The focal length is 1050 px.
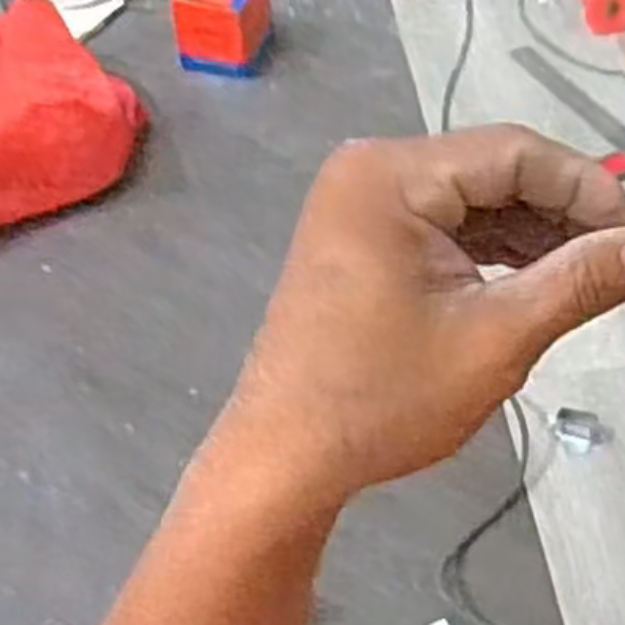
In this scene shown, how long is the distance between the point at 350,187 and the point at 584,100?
1173 millimetres

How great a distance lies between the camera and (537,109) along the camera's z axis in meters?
1.361

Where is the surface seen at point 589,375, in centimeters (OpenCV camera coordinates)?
(27.9, 6.3, 103.3)

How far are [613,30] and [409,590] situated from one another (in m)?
0.889

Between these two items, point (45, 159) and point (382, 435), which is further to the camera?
point (45, 159)

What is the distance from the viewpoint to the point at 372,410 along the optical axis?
0.281 m

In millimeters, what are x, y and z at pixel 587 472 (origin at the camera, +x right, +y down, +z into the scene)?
(261, 151, 964)

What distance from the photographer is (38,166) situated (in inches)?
45.99

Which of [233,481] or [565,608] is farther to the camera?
[565,608]

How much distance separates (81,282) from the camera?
118.4 cm

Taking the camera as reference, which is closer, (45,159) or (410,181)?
(410,181)

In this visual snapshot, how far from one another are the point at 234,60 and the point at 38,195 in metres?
0.344

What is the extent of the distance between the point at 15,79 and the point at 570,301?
1.122m

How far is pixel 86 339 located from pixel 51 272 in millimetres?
119

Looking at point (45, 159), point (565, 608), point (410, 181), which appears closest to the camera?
point (410, 181)

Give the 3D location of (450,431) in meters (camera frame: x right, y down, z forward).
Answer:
(0.038, 0.032, 0.283)

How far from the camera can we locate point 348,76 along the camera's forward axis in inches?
56.15

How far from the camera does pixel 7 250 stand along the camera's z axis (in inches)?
48.94

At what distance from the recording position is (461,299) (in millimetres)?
282

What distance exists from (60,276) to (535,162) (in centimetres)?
96.4

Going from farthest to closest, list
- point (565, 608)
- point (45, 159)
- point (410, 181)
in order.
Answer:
point (45, 159) > point (565, 608) > point (410, 181)

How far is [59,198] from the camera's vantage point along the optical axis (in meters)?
1.202

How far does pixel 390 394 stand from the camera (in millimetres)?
280
